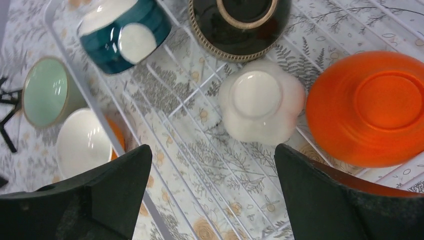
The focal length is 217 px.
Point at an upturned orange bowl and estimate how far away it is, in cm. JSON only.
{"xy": [370, 107], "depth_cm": 16.5}
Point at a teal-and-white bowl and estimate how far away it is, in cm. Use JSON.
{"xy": [125, 35], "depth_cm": 22.8}
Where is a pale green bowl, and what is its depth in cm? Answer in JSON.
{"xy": [45, 92], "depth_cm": 38.2}
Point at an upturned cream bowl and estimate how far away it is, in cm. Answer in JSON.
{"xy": [261, 99], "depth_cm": 21.2}
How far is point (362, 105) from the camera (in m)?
0.17
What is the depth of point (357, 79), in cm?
17.3
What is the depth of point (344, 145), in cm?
18.9
